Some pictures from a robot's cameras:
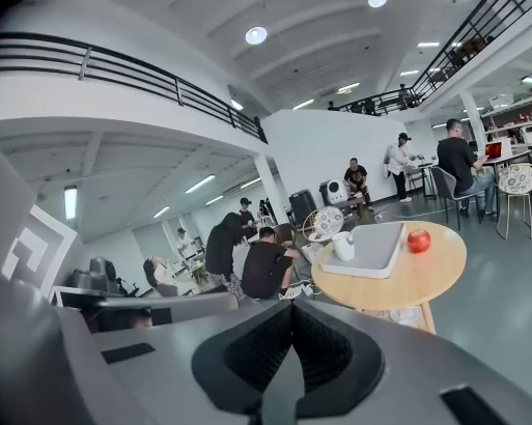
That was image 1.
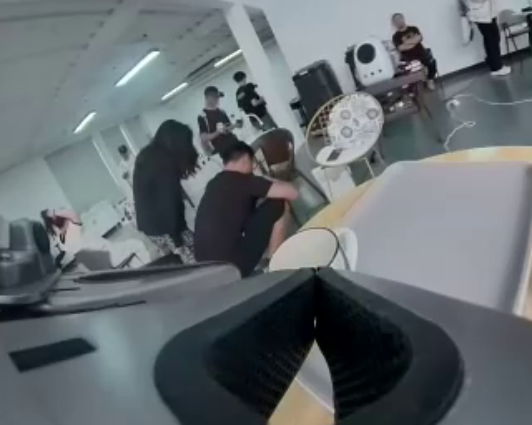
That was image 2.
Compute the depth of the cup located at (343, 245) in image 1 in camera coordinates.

Around 0.49 metres

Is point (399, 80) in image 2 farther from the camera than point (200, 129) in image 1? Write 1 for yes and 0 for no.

0

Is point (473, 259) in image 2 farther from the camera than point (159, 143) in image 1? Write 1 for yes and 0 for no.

0

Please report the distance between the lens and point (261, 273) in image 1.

Around 1.49 metres

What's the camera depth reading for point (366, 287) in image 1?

Around 0.35 metres

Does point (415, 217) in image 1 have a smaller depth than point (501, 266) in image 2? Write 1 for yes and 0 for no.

0

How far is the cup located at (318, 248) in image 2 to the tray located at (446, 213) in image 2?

Around 0.19 metres

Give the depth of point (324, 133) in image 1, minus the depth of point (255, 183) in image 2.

2.61 metres

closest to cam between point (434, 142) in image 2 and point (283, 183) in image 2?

Point (283, 183) in image 2

